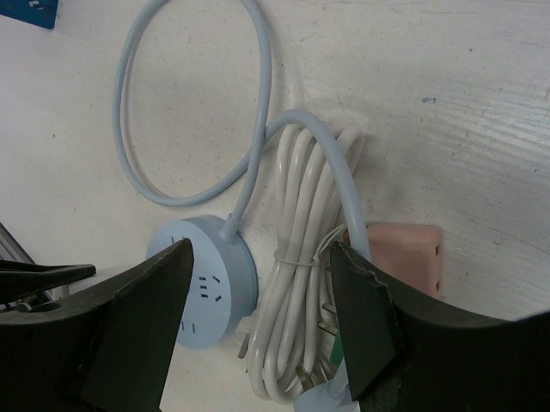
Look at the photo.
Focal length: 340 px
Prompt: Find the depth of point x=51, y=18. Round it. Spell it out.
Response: Sixteen inches

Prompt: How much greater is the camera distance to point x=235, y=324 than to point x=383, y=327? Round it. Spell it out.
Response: Six inches

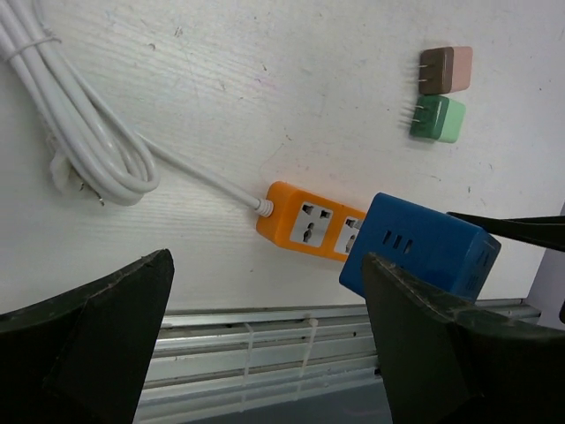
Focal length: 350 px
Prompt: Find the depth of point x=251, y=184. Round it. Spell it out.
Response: Eleven inches

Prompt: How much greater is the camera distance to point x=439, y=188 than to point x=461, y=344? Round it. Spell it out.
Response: Thirteen inches

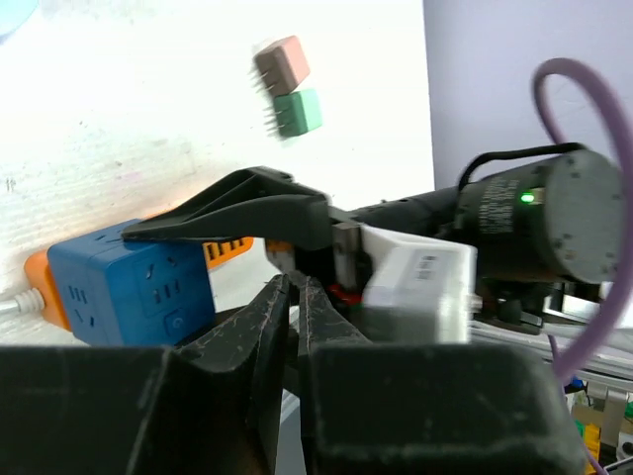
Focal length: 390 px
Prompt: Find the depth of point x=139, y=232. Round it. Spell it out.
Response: Eight inches

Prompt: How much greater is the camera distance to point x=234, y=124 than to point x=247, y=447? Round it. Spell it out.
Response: Eleven inches

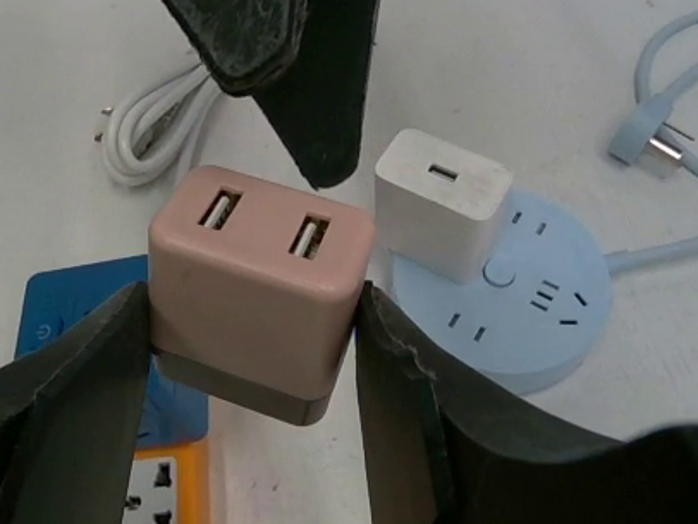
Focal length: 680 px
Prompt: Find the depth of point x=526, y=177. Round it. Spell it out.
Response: Fifteen inches

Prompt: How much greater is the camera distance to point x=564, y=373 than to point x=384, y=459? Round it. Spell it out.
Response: Eight inches

